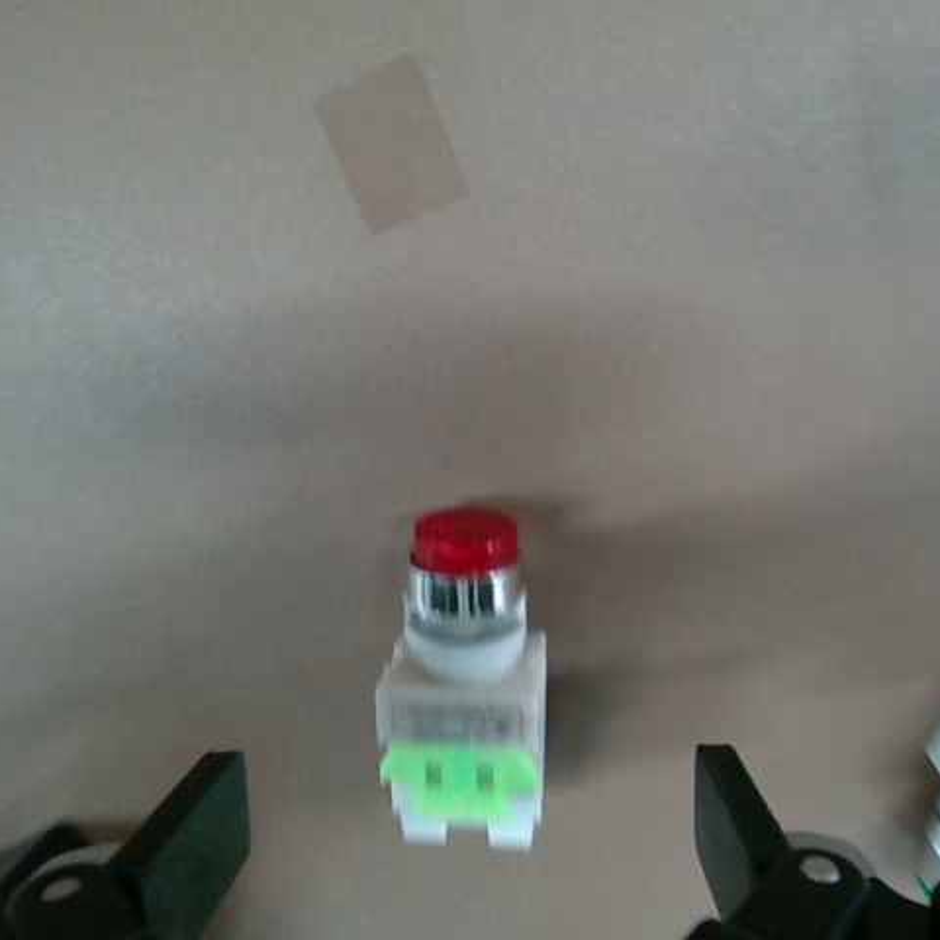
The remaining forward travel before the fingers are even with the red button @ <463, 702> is 0.006 metres.
